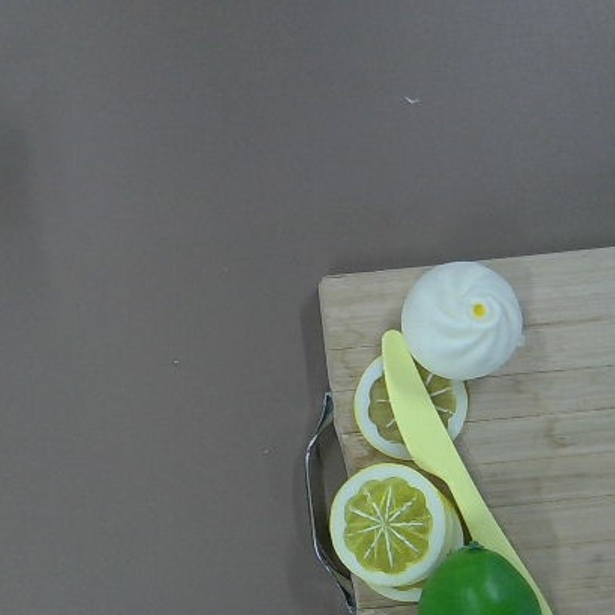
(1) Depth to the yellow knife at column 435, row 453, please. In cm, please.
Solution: The camera is 35.5 cm from the yellow knife at column 435, row 453.
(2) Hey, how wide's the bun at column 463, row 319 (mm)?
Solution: roughly 57 mm
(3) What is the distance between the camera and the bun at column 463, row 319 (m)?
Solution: Approximately 0.334 m.
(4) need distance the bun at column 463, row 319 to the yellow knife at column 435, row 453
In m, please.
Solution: Just about 0.070 m.
